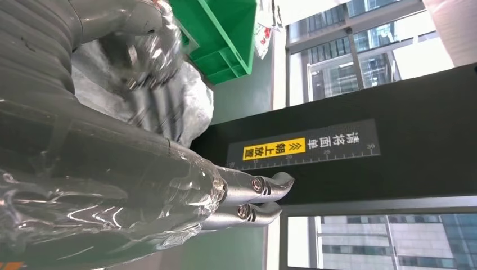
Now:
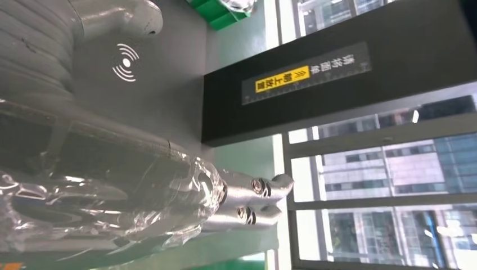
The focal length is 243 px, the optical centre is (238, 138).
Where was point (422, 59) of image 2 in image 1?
[444, 150]
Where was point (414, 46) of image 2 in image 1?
[433, 133]
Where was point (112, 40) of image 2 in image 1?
hidden
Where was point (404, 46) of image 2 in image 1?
[419, 132]
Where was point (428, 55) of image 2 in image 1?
[451, 147]
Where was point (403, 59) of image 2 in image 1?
[419, 147]
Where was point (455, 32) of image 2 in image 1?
out of view
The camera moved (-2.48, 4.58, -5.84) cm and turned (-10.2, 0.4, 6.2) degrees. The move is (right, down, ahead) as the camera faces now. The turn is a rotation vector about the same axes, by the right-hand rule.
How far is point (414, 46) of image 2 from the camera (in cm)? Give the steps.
In image 1: (433, 133)
Lens distortion: small
Corrected for the turn = (433, 133) rotated by (10.2, -0.4, -6.2) degrees = (431, 68)
Disparity in y = 68 − 46 = 22 px
Pixels from centre = 68 − 138 = -70 px
Depth = (focal length × move down − pixels from centre × move ahead) ÷ disparity = (243 × 4.58 − (-70) × (-5.84)) ÷ 22 = (1112.94 − 408.8) ÷ 22 = 704.14 ÷ 22 = 32.0 cm
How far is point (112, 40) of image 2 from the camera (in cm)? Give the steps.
In image 1: hidden, so can't triangulate
Depth ≈ 33.5 cm
